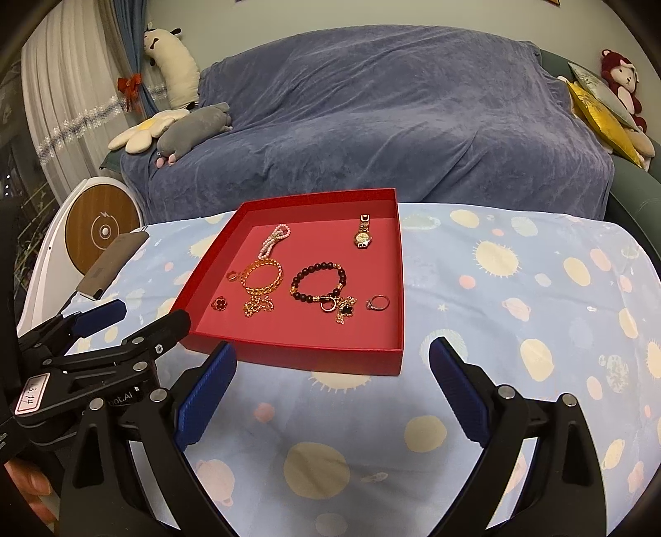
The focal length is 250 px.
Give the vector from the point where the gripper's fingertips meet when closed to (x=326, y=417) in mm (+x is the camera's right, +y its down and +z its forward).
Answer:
(-5, 89, 59)

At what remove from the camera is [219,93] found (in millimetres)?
1175

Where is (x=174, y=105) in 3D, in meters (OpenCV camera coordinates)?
(-1.113, -1.160, 1.273)

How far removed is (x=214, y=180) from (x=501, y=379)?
1.04m

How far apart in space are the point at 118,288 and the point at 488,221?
670mm

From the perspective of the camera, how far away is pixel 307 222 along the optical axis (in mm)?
392

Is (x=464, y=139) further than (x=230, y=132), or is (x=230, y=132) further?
(x=230, y=132)

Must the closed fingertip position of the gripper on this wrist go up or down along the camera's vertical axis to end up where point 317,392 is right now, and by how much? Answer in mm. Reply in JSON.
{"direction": "down", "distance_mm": 73}

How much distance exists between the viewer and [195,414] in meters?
0.07

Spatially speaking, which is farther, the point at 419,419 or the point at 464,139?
the point at 464,139

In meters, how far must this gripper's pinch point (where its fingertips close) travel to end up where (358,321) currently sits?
0.13

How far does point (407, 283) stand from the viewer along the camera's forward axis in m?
0.28

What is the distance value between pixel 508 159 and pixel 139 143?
159.0 cm

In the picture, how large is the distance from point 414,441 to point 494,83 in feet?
4.44

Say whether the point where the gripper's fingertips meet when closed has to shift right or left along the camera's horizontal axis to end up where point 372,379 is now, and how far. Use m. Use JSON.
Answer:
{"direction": "right", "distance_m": 0.035}

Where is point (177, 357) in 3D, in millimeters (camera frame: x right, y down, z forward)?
(-181, 106, 248)

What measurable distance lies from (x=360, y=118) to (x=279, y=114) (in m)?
0.47

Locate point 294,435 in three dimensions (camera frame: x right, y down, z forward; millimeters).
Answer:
(-31, 140, 179)

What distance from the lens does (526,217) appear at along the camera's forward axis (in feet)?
1.06

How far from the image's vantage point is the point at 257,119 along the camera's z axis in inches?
42.92

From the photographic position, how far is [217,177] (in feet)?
2.88

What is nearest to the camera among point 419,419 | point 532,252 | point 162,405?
point 162,405

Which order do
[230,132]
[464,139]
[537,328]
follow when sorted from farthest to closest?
[230,132], [464,139], [537,328]

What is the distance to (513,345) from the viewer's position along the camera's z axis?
7.61 inches

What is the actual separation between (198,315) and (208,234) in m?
0.20

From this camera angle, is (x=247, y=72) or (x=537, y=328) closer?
(x=537, y=328)

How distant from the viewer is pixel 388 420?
0.582 ft
